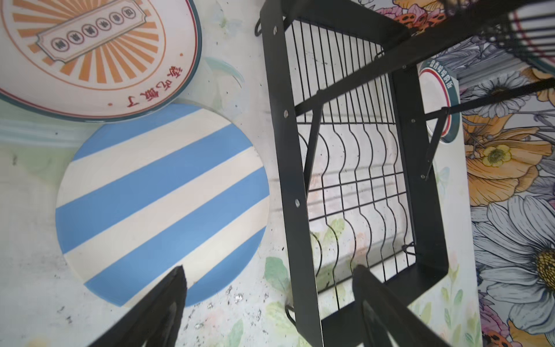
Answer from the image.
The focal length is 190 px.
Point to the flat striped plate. (162, 204)
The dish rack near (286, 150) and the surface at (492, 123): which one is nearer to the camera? dish rack near (286, 150)
